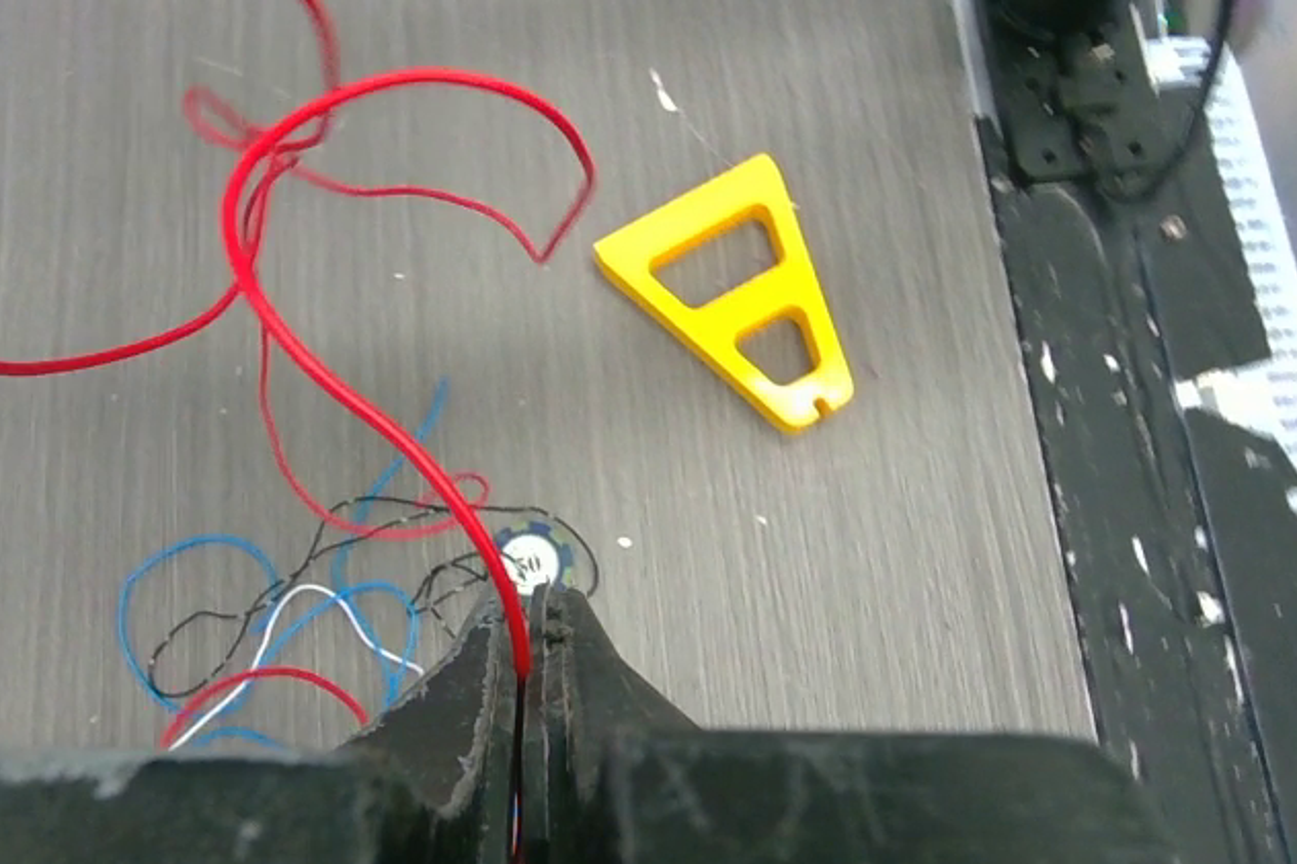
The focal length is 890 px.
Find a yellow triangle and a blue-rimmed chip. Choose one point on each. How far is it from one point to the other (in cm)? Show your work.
Yellow triangle: at (743, 195), depth ~ 42.0 cm
Blue-rimmed chip: at (532, 544), depth ~ 40.2 cm
Difference across the image ~ 19.2 cm
Depth difference = 42.0 - 40.2 = 1.8 cm
Straight-line distance = sqrt(difference across the image**2 + depth difference**2) = sqrt(19.2**2 + 1.8**2) = 19.3 cm
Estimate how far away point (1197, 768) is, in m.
0.362
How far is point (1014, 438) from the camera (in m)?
0.400
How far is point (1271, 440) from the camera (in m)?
0.387
